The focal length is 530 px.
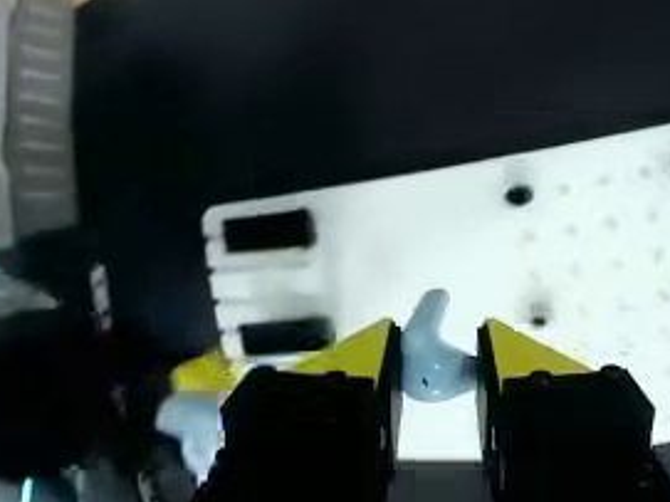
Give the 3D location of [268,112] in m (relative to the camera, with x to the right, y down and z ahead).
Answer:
(-0.042, -0.082, 0.310)

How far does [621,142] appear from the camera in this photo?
0.211 m

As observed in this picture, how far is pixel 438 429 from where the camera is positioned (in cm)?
27.4

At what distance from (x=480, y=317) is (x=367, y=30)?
0.548 feet

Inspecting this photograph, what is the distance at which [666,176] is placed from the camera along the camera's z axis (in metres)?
0.203

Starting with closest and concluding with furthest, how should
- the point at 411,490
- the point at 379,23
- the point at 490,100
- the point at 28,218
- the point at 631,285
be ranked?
the point at 631,285
the point at 490,100
the point at 379,23
the point at 411,490
the point at 28,218

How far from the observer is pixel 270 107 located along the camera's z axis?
0.309 m

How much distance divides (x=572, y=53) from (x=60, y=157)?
1.317 feet

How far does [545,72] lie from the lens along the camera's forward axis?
0.230 m

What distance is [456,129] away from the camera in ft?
0.837

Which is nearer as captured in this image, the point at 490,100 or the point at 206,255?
the point at 490,100

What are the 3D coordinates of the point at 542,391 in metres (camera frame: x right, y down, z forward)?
(0.037, 0.028, 0.091)

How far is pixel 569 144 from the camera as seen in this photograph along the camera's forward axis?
223 millimetres

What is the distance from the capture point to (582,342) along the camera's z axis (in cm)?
23.2

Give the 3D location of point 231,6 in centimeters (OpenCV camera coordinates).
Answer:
(-7.6, -15.8, 32.0)

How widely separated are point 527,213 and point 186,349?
252 millimetres

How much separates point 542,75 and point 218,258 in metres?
0.221

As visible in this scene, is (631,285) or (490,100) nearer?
(631,285)

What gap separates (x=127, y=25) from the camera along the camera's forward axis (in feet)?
1.235

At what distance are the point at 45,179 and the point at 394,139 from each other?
30.1 cm

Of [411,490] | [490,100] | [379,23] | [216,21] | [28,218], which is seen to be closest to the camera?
[490,100]

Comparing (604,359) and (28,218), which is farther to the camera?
(28,218)
